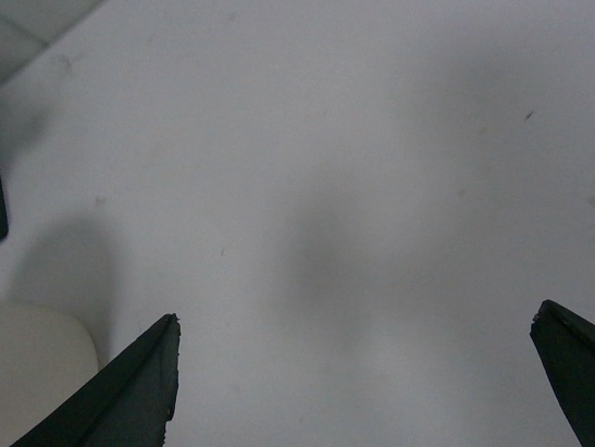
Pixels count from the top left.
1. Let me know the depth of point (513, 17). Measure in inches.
9.1 inches from the camera.
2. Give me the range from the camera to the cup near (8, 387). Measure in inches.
7.2 inches.
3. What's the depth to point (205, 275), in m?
Depth: 0.249 metres.
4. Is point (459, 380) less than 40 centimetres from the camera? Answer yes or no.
yes
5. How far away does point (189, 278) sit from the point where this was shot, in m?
Estimated at 0.252 metres.
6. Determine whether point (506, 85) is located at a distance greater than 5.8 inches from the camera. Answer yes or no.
yes
